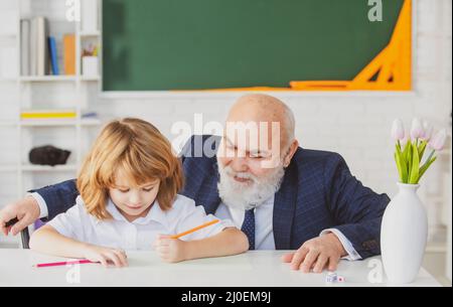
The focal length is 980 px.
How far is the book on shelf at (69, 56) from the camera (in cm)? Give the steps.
Edges: (69, 33), (69, 74)
True size ≈ 14.9 cm
Apparent size = 74 − 33 = 41 px
Depth = focal length × true size ÷ apparent size = 980 × 14.9 ÷ 41 = 356.1 cm
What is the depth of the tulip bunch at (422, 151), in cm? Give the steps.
Edges: (416, 118), (416, 184)
True size ≈ 16.0 cm
Apparent size = 184 − 118 = 66 px
Depth = focal length × true size ÷ apparent size = 980 × 16.0 ÷ 66 = 237.6 cm
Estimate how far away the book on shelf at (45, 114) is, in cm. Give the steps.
Edges: (20, 114), (76, 114)
True size ≈ 20.8 cm
Apparent size = 76 − 20 = 56 px
Depth = focal length × true size ÷ apparent size = 980 × 20.8 ÷ 56 = 364.0 cm
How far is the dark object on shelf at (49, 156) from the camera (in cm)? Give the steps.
Edges: (28, 153), (69, 156)
True size ≈ 15.3 cm
Apparent size = √((69 − 28)² + (156 − 153)²) = 41 px
Depth = focal length × true size ÷ apparent size = 980 × 15.3 ÷ 41 = 365.7 cm
